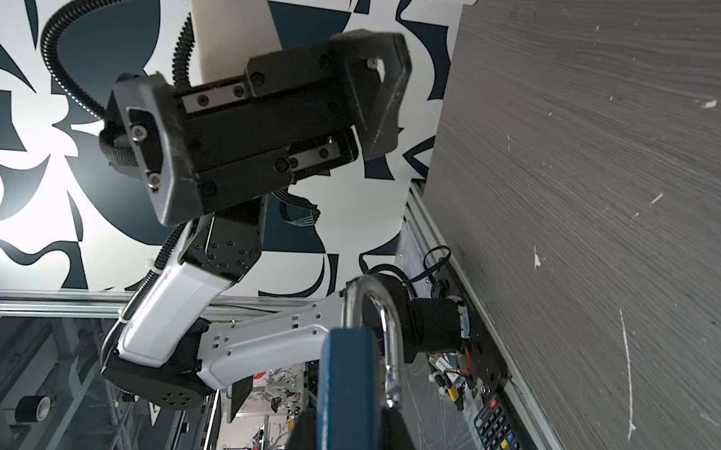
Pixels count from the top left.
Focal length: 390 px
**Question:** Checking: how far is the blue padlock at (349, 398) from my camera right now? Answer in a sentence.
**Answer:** Looking through the camera, the blue padlock at (349, 398) is about 7.4 cm away.

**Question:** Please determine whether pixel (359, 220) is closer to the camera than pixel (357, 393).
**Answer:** no

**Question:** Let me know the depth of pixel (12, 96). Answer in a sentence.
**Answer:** As far as I can tell, pixel (12, 96) is 57.6 cm from the camera.

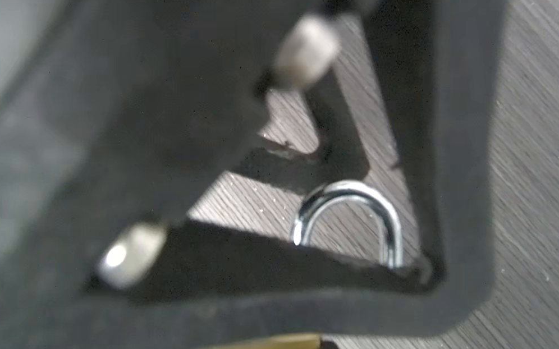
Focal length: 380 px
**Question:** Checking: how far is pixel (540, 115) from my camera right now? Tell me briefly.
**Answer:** Looking through the camera, pixel (540, 115) is about 19.9 cm away.

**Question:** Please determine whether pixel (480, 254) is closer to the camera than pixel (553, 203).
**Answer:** yes

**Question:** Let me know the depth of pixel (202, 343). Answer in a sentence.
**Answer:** As far as I can tell, pixel (202, 343) is 4.6 cm from the camera.

